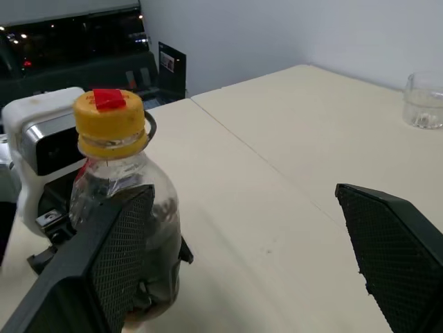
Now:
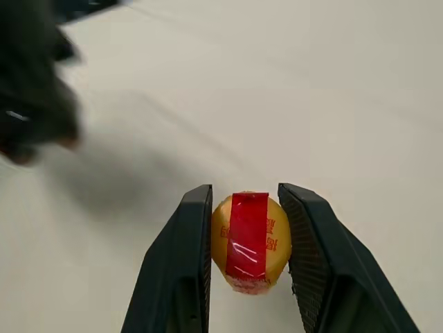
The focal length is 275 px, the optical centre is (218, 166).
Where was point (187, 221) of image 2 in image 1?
on the gripper
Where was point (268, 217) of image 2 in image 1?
moved
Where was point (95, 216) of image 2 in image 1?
out of view
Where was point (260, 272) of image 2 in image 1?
moved
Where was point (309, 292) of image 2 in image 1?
on the gripper
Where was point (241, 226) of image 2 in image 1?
moved
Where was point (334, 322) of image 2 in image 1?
on the gripper
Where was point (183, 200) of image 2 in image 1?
on the gripper
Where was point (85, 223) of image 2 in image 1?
out of view
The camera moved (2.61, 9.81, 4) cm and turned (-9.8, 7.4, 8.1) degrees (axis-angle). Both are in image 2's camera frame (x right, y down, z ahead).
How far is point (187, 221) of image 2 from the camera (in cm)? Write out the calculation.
Match in image 1: it moves with the camera, so can't triangulate
Estimated depth ≈ 7.2 cm
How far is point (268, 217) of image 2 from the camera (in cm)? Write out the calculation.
Match in image 1: it moved, so can't triangulate
Estimated depth ≈ 7.9 cm
